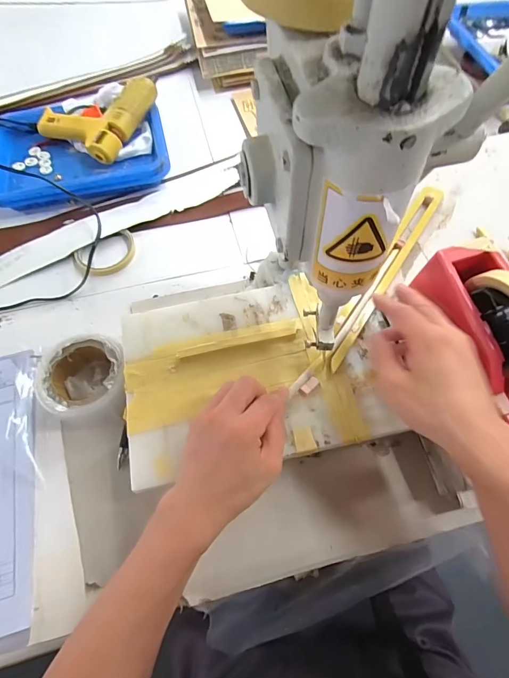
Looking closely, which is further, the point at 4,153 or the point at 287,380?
the point at 4,153

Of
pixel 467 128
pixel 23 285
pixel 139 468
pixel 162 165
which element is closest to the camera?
pixel 467 128

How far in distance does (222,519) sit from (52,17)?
1.099 meters

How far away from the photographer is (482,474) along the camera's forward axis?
0.276m

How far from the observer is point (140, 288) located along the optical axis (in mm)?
539

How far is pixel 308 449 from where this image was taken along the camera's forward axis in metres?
0.369

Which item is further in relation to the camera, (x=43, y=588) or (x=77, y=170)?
(x=77, y=170)

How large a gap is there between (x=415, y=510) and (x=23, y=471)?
1.399 feet

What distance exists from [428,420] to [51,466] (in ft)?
1.291

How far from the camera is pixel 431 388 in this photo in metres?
0.289

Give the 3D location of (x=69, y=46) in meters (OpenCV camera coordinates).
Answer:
(-0.401, -0.635, 0.821)

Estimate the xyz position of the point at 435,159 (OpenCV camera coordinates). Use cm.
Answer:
(12.4, -12.3, 26.0)

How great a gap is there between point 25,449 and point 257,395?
0.921ft

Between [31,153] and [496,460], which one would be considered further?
[31,153]

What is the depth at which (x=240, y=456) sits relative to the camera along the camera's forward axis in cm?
30.6

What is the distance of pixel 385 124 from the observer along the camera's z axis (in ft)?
0.563

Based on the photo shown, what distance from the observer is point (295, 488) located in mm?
409

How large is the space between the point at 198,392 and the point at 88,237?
329mm

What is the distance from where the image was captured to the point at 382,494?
0.404 m

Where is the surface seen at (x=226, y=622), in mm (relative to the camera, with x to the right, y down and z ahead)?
(-29, 288, 385)

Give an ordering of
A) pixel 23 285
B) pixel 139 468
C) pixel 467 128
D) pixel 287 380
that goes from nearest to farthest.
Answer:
pixel 467 128 → pixel 139 468 → pixel 287 380 → pixel 23 285

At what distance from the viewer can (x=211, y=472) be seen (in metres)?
0.309

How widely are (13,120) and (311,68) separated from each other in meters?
0.670
